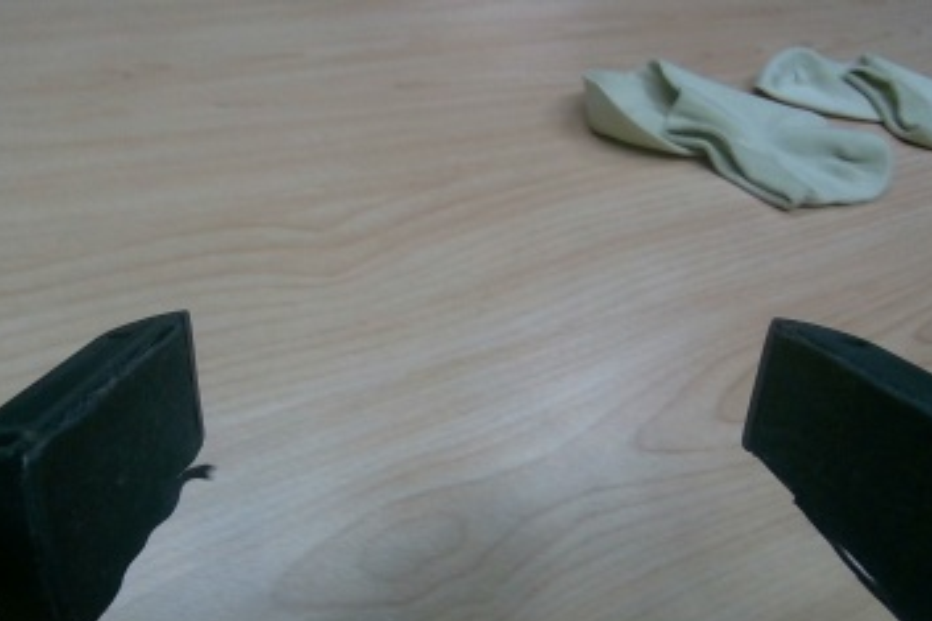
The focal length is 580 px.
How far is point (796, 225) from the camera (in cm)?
23.4
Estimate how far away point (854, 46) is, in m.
0.40
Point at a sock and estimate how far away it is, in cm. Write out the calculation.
Location: (803, 165)
Edge pixels: (583, 86), (882, 191)
Size in pixels = sqrt((882 - 583)**2 + (191 - 86)**2) = 317 px
True size ~ 14.0 cm
Depth = focal length * true size / size in pixels = 580 * 14.0 / 317 = 25.6 cm
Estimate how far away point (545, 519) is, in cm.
13.8
